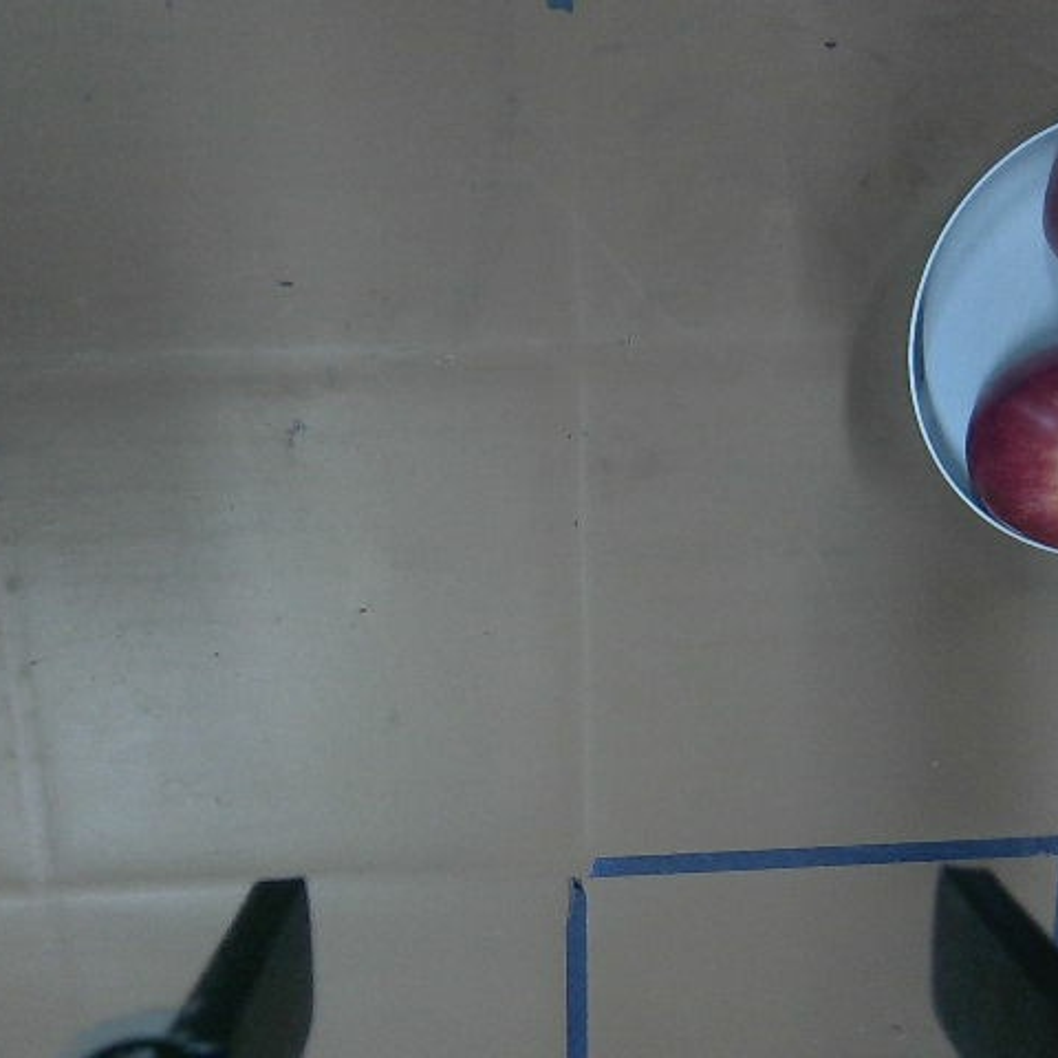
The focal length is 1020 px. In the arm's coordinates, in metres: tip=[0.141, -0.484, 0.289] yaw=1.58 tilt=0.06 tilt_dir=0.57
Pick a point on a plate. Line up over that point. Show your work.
Plate: pixel (999, 298)
Where the gripper would land: (548, 568)
Error right in the picture ≈ 0.191 m
Error up in the picture ≈ 0.112 m
Picture right, in the arm's axes = (cos(yaw), sin(yaw)) = (cos(1.58), sin(1.58)) = (-0.009, 1.000)
Picture up, in the arm's axes = (-sin(yaw), cos(yaw)) = (-1.000, -0.009)
Move = error right · picture right + error up · picture up = 0.191 · (-0.009, 1.000) + 0.112 · (-1.000, -0.009) = (-0.114, 0.190) m
New position = tip + move = (0.141, -0.484) + (-0.114, 0.190) = (0.027, -0.294) m
Length of the move = √((-0.114)² + 0.190²) = 0.222 m
Lined up before moving (within 0.02 m)? 0.222 ≥ 0.02, so no
